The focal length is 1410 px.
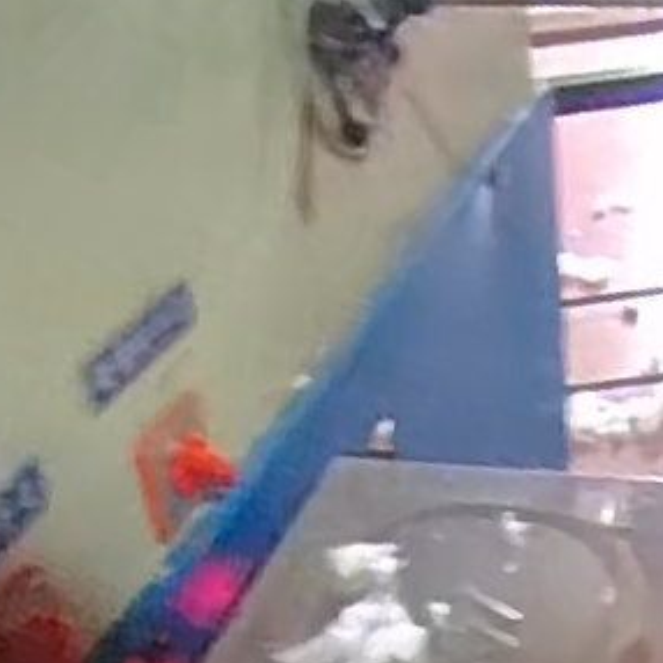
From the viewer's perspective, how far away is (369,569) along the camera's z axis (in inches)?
27.41

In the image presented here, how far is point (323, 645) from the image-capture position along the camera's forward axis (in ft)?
2.073

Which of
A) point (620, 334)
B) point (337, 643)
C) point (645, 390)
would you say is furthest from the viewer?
point (620, 334)

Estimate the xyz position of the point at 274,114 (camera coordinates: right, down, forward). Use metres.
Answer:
(-0.031, -0.122, 0.817)

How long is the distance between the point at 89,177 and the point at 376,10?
188mm

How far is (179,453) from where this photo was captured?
0.709m

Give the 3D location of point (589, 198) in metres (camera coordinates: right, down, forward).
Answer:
(0.413, -0.213, 2.240)

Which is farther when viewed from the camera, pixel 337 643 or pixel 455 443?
pixel 455 443

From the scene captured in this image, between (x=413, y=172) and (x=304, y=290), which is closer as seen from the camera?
(x=304, y=290)

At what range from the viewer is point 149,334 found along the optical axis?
69.1 centimetres

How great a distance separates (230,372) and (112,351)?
0.217 metres

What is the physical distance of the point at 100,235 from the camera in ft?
2.689

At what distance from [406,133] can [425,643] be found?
19.62 inches

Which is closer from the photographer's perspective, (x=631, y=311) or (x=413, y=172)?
(x=413, y=172)

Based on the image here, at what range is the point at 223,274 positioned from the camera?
0.858 m

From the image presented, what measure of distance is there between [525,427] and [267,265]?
0.921 metres

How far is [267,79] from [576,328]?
3.924 ft

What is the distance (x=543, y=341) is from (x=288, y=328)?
0.789m

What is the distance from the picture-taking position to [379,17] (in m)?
0.823

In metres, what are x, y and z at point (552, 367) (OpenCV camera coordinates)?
(0.260, 0.042, 1.643)

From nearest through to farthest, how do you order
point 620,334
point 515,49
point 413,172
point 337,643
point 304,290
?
point 337,643
point 304,290
point 413,172
point 515,49
point 620,334

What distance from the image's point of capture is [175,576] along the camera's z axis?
2.386 feet

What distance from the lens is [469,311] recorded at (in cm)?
159.1
